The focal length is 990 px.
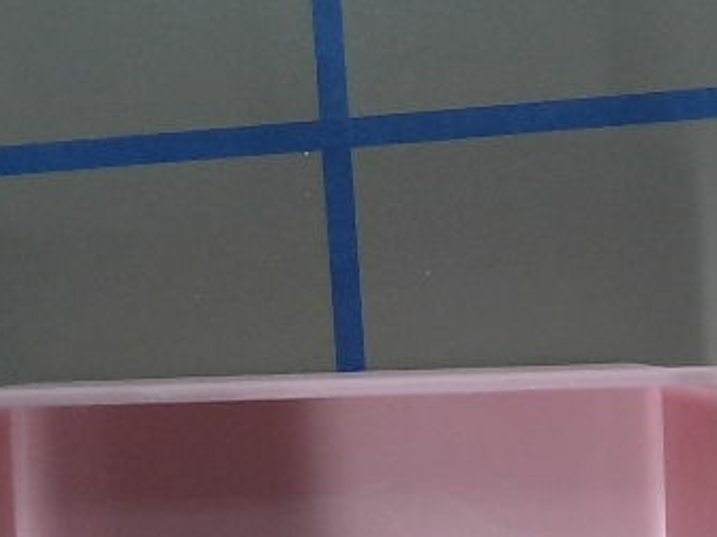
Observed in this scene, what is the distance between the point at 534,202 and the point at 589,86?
4.3 cm

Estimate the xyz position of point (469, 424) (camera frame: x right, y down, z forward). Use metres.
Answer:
(0.038, 0.053, 0.334)

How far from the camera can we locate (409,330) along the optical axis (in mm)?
339

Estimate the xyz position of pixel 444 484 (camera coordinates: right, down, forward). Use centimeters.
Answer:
(2.9, 7.4, 33.5)

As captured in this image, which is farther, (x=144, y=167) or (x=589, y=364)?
(x=144, y=167)

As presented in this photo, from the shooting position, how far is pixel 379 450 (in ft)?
1.11

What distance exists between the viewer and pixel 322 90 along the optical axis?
34.1 cm

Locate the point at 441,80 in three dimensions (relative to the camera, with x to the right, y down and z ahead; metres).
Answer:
(0.028, -0.064, 0.337)

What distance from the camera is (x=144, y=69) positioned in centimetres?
34.8

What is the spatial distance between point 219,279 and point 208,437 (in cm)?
5.5

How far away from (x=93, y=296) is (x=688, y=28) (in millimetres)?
223

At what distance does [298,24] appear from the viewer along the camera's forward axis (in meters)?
0.34

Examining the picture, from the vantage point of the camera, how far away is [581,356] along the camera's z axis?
0.33 metres

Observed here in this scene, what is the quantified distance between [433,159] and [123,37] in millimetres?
115

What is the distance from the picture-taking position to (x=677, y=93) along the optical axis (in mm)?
328

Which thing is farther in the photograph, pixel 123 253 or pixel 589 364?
pixel 123 253

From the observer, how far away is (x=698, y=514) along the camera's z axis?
301 millimetres

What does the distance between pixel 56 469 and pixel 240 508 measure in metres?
0.07

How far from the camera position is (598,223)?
332mm

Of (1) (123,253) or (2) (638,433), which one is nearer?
(2) (638,433)

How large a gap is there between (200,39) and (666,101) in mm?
160
